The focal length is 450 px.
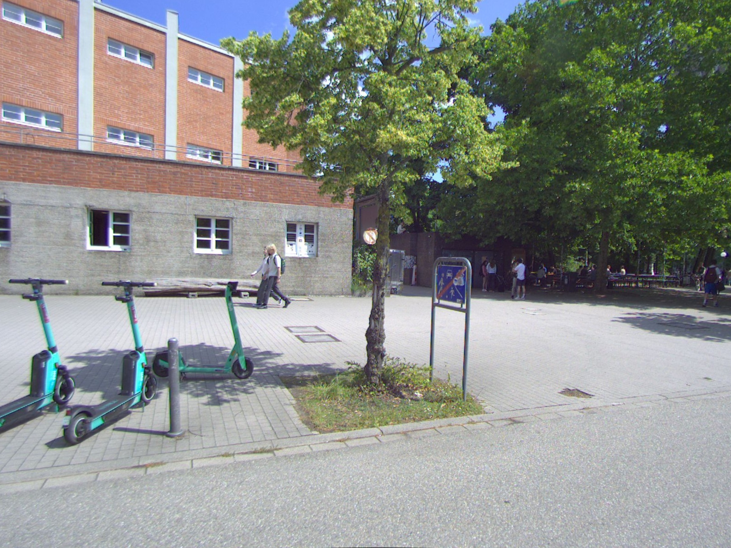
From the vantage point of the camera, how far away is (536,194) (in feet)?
61.1

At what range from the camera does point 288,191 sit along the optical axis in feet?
51.8

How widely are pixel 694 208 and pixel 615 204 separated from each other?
2.58m

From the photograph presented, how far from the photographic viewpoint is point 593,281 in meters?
23.9

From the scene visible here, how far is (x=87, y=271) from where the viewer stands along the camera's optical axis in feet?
44.8

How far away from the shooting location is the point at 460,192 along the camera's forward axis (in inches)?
1201

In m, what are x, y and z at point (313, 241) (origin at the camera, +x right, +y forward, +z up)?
(-1.88, 16.42, 1.13)

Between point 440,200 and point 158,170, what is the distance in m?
15.4

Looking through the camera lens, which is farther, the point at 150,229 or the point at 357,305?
the point at 150,229

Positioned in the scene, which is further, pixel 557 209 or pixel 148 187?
pixel 557 209

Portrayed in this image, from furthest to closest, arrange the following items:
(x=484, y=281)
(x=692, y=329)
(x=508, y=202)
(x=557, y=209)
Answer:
(x=484, y=281) → (x=557, y=209) → (x=508, y=202) → (x=692, y=329)

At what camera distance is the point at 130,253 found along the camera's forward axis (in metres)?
14.1

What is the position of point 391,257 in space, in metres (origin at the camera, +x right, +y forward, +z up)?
(1.15, 19.47, 0.67)

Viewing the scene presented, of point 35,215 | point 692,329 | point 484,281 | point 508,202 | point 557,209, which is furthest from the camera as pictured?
point 484,281

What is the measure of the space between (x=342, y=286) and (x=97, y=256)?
25.7 feet

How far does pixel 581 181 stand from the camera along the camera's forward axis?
54.5ft

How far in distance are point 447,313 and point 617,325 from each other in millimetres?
4300

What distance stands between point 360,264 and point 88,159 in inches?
362

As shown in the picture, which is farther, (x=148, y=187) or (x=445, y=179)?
(x=148, y=187)

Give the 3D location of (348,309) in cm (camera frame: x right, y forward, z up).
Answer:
(-44, 1192, -92)

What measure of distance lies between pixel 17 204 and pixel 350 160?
12183mm

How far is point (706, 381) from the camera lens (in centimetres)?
630

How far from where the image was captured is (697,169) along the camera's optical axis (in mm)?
18770
